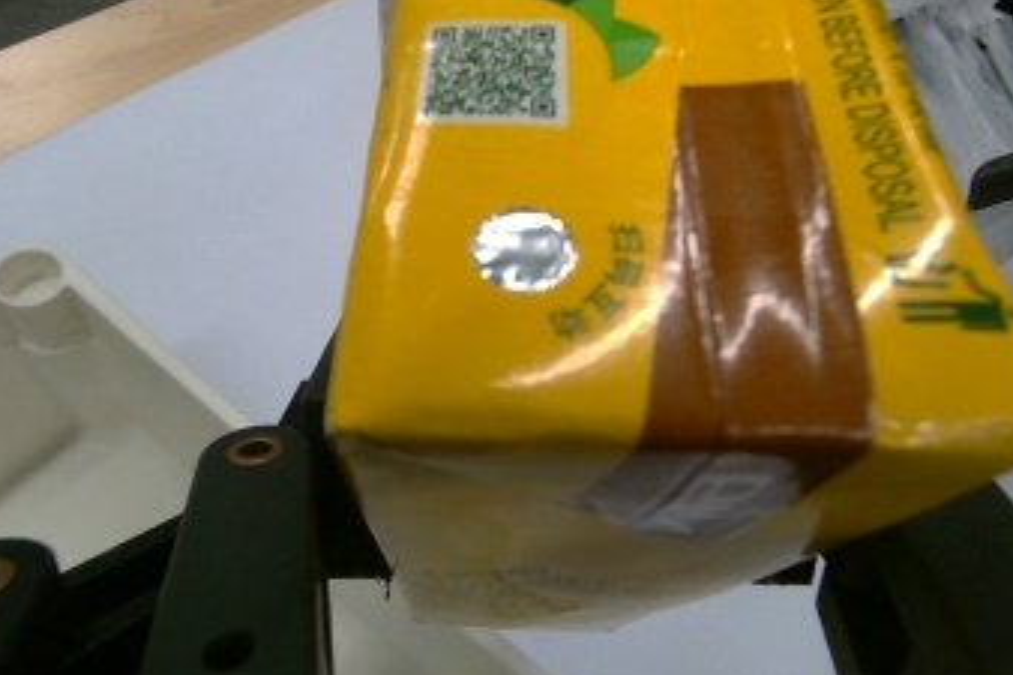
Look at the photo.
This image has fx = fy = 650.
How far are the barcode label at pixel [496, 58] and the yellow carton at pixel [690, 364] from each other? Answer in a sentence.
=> The real-world distance between the barcode label at pixel [496, 58] and the yellow carton at pixel [690, 364] is approximately 3.2 centimeters.
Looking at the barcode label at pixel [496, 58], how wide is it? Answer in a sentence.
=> The span of the barcode label at pixel [496, 58] from edge to edge is 1.2 centimeters.
